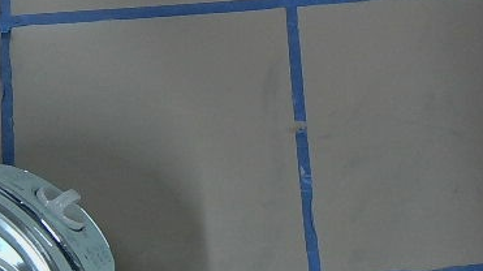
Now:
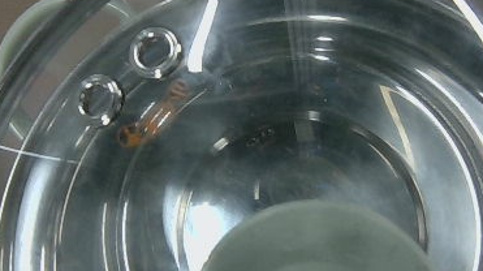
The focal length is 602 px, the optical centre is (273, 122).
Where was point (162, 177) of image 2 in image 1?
out of view
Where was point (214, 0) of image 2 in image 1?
out of view
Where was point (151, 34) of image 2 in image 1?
out of view
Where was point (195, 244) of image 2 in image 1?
out of view
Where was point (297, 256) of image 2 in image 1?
out of view
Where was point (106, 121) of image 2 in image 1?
out of view
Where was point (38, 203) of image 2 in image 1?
out of view
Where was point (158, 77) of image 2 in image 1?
out of view
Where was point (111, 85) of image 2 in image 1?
out of view
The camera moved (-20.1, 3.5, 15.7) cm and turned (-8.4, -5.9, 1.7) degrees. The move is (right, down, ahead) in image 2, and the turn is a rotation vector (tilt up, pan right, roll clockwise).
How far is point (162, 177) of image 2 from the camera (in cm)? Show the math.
Same point in image 1: out of view, so can't triangulate
Depth by eye ≈ 27.1 cm
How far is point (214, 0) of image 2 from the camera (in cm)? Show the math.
Same point in image 1: out of view, so can't triangulate
Depth by eye ≈ 22.7 cm
